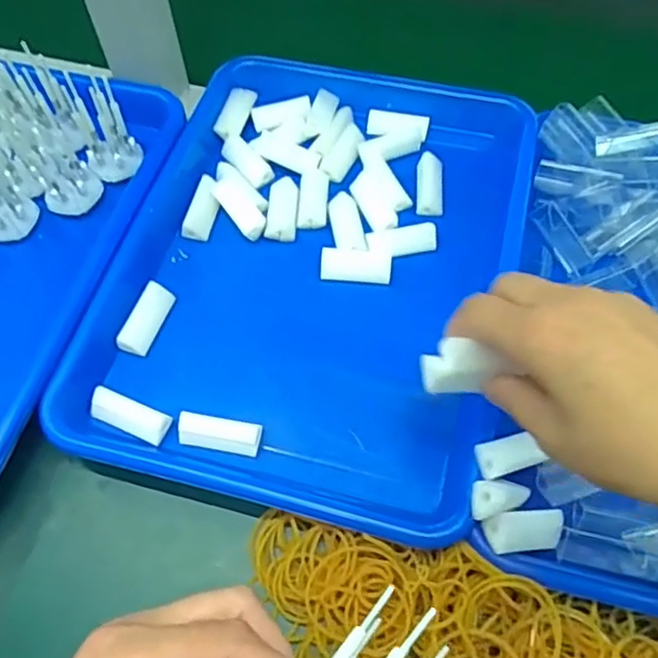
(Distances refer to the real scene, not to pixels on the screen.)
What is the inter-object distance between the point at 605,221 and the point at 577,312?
21.6 centimetres

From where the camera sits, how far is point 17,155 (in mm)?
428

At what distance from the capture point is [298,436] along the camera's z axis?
0.365m

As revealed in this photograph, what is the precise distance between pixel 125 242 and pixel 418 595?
0.273 m

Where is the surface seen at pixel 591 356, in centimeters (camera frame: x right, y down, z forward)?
(9.4, 1.0, 22.0)

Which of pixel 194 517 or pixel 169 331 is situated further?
pixel 169 331

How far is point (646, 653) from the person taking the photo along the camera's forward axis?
0.959ft

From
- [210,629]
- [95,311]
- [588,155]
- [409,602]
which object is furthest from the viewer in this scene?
[588,155]

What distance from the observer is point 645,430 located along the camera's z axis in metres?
0.207

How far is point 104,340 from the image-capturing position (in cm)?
37.3

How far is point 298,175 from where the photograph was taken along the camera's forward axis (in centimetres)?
44.9

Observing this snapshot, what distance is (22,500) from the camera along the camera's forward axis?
34.8 centimetres

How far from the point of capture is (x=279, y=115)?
0.471 m

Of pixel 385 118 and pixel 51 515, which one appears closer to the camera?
pixel 51 515

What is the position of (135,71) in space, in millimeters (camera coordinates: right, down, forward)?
(-149, -197, 473)

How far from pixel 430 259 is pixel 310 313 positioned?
0.088 metres

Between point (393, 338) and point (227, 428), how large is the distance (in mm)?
119

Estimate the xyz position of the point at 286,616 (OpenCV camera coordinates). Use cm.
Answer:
(-2.1, 14.5, 31.1)

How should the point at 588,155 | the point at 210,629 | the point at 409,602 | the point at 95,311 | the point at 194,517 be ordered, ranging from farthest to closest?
the point at 588,155
the point at 95,311
the point at 194,517
the point at 409,602
the point at 210,629

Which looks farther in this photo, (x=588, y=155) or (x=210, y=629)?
(x=588, y=155)

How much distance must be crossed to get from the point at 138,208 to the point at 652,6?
2.584m

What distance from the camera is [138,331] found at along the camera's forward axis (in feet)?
1.257

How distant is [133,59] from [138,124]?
0.062m
